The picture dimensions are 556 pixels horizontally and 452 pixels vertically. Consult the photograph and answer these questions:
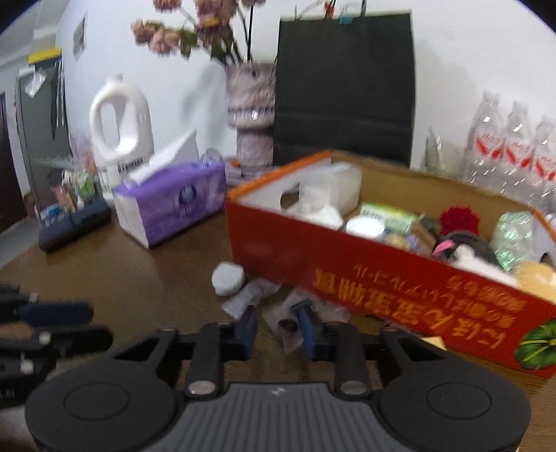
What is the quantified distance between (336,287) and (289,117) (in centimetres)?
36.4

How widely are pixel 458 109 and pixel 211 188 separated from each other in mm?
460

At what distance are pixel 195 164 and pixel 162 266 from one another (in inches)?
5.71

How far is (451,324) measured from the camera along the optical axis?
0.472ft

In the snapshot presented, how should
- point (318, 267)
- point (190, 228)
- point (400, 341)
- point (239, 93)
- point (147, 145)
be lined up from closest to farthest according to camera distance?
1. point (400, 341)
2. point (318, 267)
3. point (190, 228)
4. point (147, 145)
5. point (239, 93)

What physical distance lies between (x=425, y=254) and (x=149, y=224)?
30.7 cm

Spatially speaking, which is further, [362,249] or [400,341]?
[362,249]

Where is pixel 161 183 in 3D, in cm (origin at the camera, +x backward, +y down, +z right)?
(-26.7, -7.6, -13.4)

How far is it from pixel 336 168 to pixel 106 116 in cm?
147.6

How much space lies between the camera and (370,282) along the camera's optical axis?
16.8 centimetres

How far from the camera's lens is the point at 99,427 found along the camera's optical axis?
0.113 ft

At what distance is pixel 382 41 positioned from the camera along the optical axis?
11.03 inches

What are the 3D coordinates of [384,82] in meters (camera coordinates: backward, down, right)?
(-0.315, -0.261, 0.163)

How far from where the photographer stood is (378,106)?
0.339 meters

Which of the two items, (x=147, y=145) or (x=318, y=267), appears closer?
(x=318, y=267)

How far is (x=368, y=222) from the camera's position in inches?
10.39

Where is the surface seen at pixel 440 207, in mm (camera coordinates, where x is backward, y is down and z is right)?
(-306, -61, 224)

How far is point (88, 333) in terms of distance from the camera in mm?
106

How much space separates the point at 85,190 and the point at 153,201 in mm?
1545

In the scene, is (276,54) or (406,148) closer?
(406,148)

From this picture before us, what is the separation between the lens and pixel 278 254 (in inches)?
8.14

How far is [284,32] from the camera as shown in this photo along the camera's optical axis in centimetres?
34.8

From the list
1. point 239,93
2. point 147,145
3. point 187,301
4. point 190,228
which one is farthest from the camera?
point 239,93
